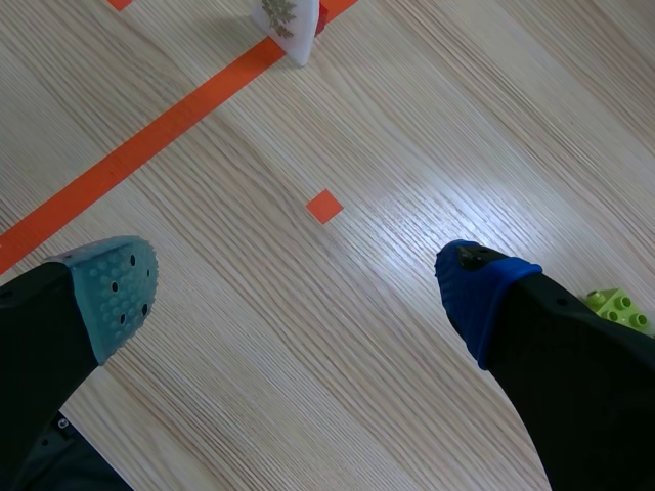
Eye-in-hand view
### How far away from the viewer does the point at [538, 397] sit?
Looks like 8.2 cm.

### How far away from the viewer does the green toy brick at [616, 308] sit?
Looks like 28.9 cm.

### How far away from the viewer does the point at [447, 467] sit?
Looks like 27.0 cm.

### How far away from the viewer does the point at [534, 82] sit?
Looks like 34.0 cm.

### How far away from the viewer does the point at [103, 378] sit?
Looks like 24.8 cm.

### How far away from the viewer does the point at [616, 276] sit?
Looks like 31.8 cm.

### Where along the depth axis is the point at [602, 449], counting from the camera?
I'd say 6.6 cm.

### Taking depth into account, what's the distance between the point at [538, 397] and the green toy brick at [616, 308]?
Approximately 26.4 cm.

